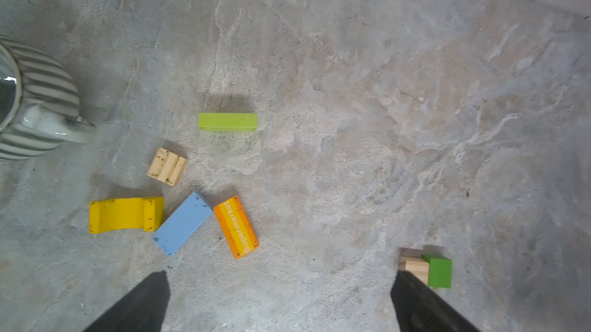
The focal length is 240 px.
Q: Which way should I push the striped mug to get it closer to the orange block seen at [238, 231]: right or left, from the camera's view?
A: right
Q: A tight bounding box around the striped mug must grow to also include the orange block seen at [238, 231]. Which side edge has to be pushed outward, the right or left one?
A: right
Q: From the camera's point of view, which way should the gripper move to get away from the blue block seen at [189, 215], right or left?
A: right
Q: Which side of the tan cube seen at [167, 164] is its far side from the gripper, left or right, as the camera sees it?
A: left
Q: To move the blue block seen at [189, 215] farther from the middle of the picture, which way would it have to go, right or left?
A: left
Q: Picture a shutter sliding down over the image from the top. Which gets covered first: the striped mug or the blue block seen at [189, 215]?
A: the striped mug
